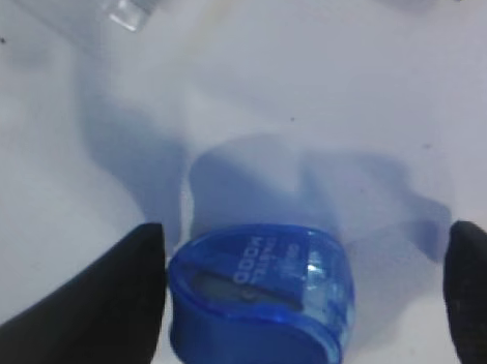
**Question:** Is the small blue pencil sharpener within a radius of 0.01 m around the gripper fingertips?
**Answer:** No

